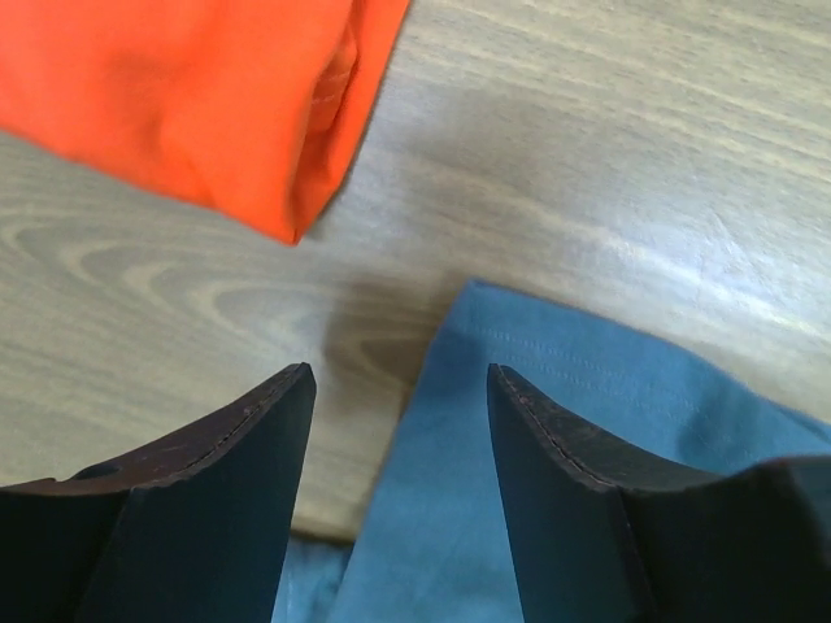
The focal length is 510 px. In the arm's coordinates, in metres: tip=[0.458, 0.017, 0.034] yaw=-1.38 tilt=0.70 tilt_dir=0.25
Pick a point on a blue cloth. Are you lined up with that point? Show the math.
Blue cloth: pixel (431, 554)
Where the gripper would land, going straight down: (403, 360)
Gap right in the image ≈ 0.009 m
Gap up in the image ≈ -0.071 m
Image right, in the arm's axes = (cos(yaw), sin(yaw)) = (cos(-1.38), sin(-1.38)) = (0.190, -0.982)
Image up, in the arm's axes = (-sin(yaw), cos(yaw)) = (0.982, 0.190)
Move = gap right × image right + gap up × image up = 0.009 × (0.190, -0.982) + (-0.071) × (0.982, 0.190) = (-0.068, -0.022) m
New position = tip + move = (0.458, 0.017) + (-0.068, -0.022) = (0.390, -0.005) m
Length of the move = √((-0.068)² + (-0.022)²) = 0.071 m
Lined up (within 0.02 m)? 0.071 ≥ 0.02, so no
